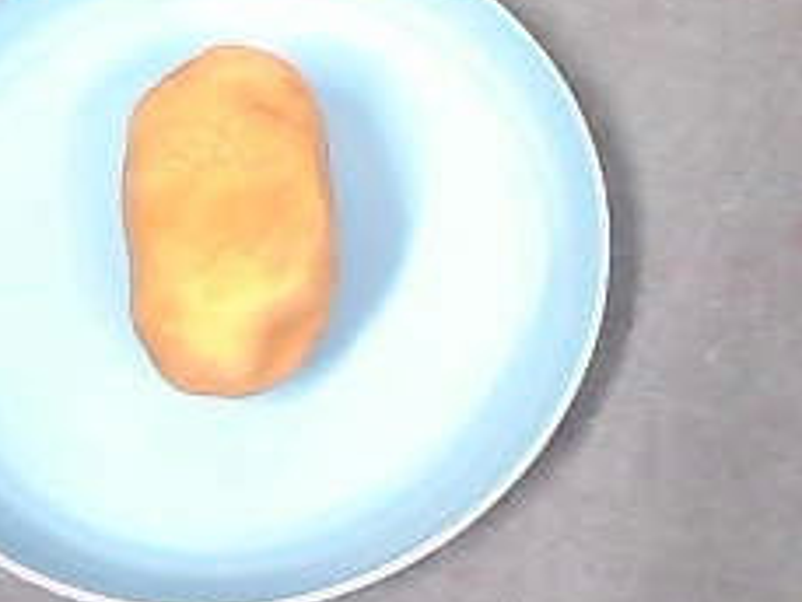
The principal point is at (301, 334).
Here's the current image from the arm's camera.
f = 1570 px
Input: Please provide the camera-relative position of the orange-brown potato as an (x, y, z) triple in inches, using the convention x right, y down, z forward.
Output: (-0.7, -1.2, 14.5)
